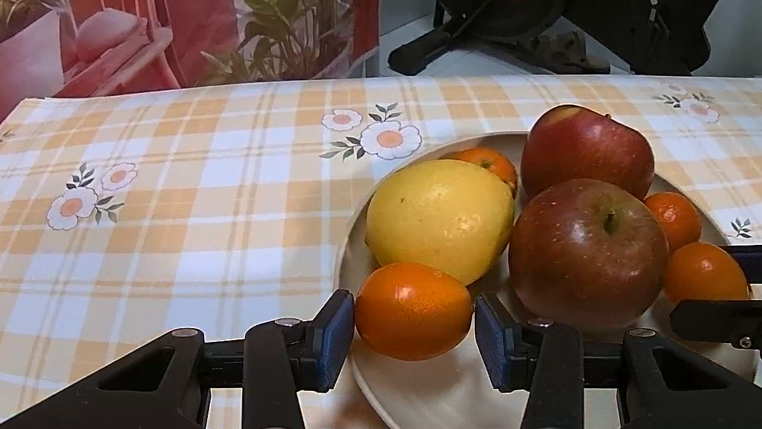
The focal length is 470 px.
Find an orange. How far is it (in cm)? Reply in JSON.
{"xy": [412, 310], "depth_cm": 14.2}
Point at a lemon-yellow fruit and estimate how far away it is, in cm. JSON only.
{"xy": [444, 215], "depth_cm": 17.9}
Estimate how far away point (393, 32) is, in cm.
145.8
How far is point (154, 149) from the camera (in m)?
0.284
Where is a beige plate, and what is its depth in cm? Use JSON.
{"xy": [447, 392], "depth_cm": 17.2}
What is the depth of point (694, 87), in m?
0.378
